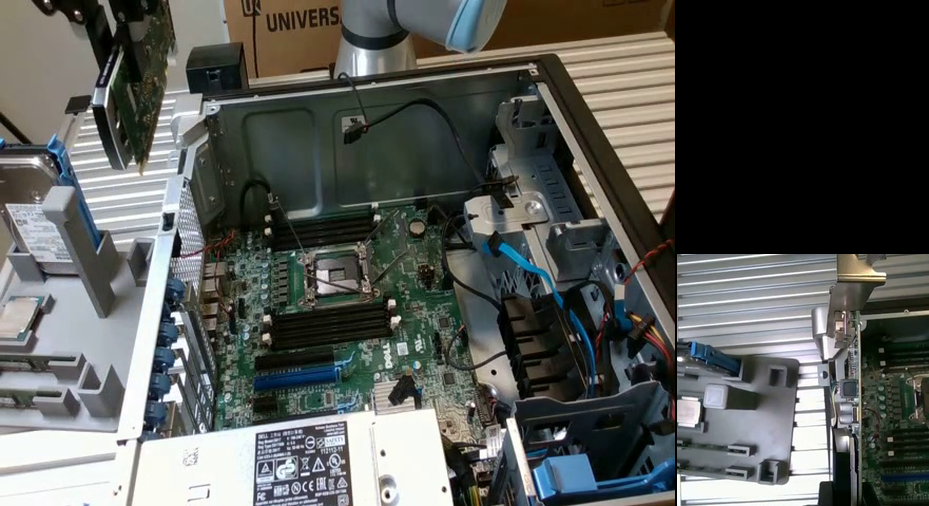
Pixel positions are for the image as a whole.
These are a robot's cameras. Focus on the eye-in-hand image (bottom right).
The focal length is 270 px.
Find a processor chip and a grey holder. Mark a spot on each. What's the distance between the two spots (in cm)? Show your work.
Processor chip: at (687, 411), depth ≈ 44.1 cm
Grey holder: at (755, 448), depth ≈ 44.4 cm
Gap in the image plane ≈ 12.7 cm
Depth gap = 44.4 - 44.1 = 0.3 cm
Distance = √(gap in the image plane² + depth gap²) = √(12.7² + 0.3²) = 12.7 cm
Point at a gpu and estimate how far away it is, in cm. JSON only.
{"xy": [847, 389], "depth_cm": 13.1}
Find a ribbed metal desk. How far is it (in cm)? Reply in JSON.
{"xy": [743, 283], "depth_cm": 47.4}
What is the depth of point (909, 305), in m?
0.279
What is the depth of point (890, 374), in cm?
42.3
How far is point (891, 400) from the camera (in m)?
0.420
